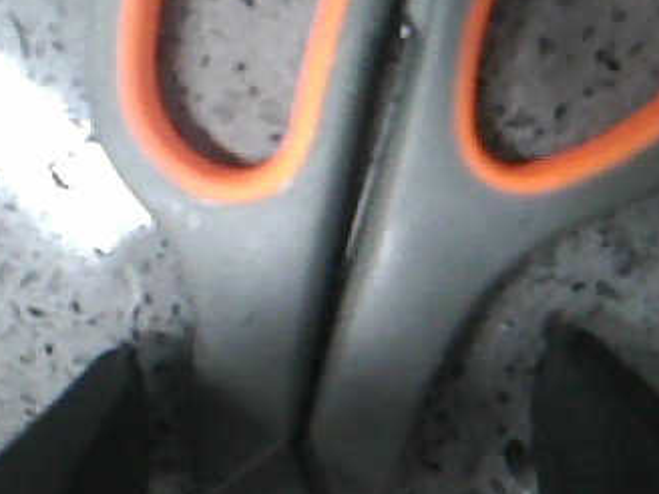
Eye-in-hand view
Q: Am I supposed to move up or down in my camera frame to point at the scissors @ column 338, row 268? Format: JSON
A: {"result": "up"}
